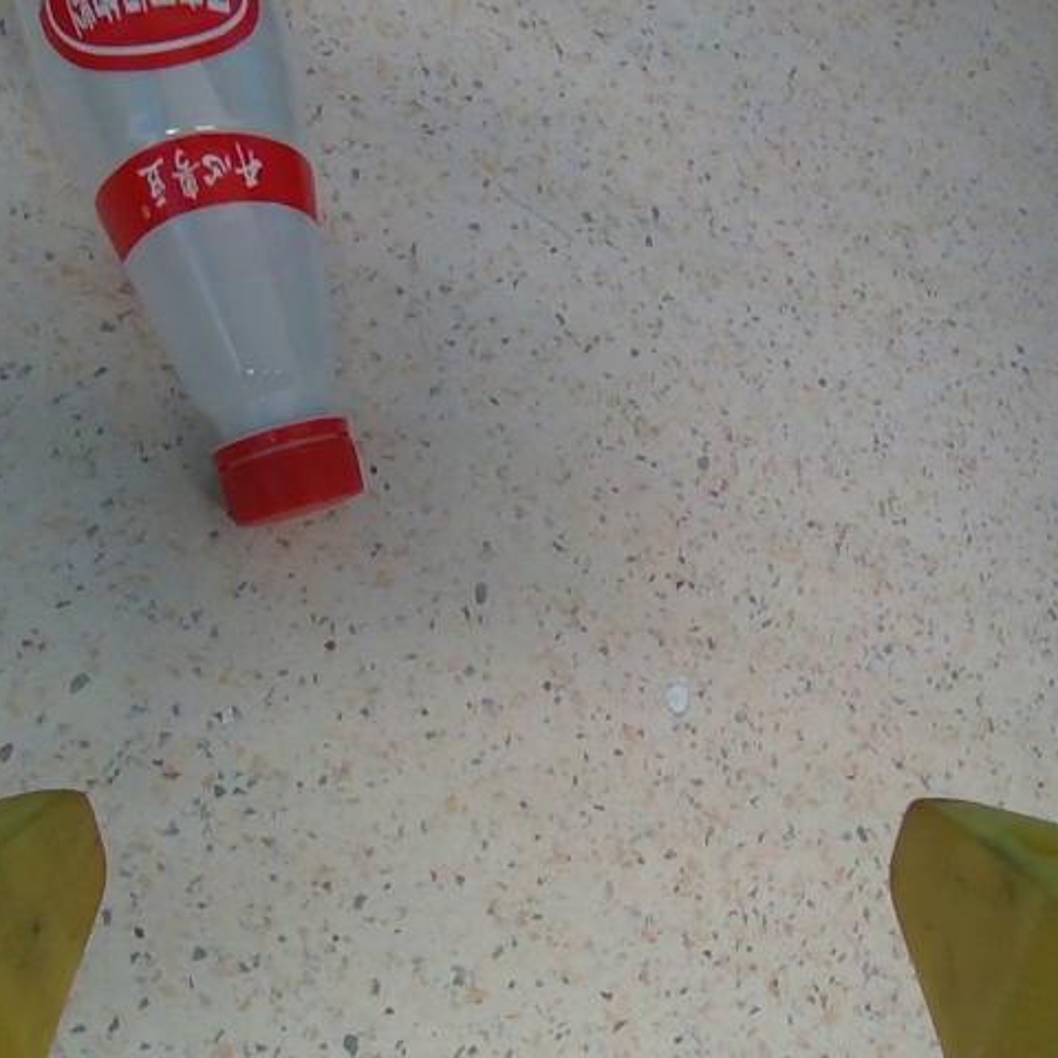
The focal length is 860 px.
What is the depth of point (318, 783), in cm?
19.2
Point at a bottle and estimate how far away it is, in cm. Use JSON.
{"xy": [208, 243], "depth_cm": 17.2}
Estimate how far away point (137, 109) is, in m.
0.166
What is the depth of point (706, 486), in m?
0.256
